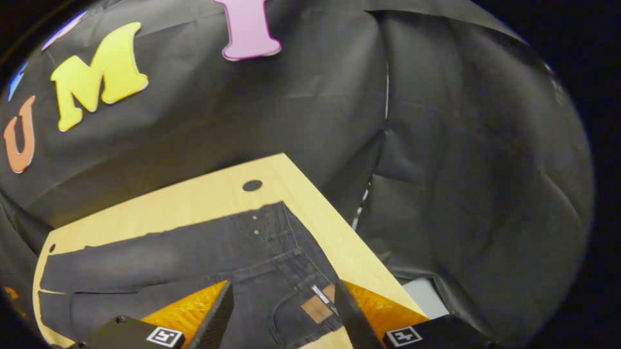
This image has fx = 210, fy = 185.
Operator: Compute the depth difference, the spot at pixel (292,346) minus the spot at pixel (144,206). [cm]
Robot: -28.8
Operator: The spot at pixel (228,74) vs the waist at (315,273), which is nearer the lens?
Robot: waist at (315,273)
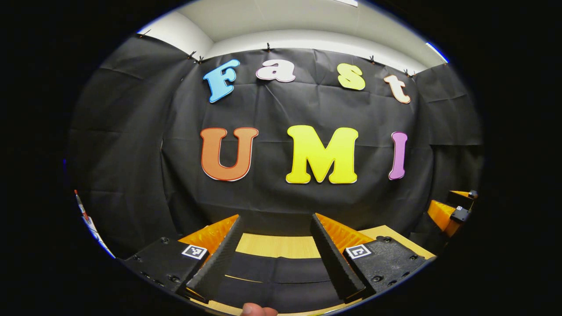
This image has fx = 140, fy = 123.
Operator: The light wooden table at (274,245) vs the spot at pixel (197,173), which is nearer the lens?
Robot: light wooden table at (274,245)
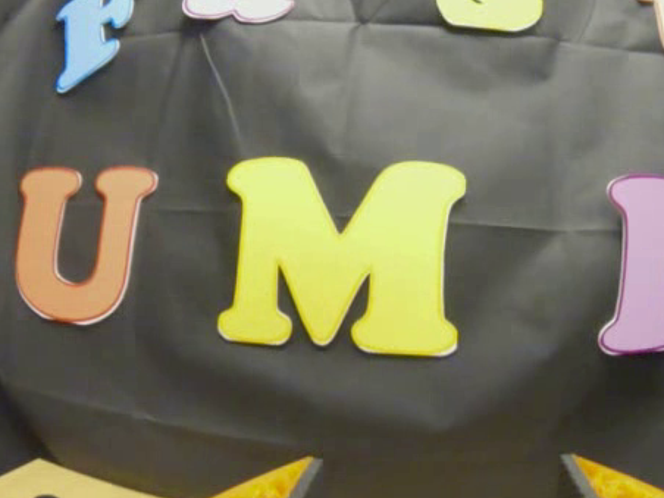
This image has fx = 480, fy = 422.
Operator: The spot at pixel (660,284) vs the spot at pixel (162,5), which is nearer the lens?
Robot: spot at pixel (660,284)
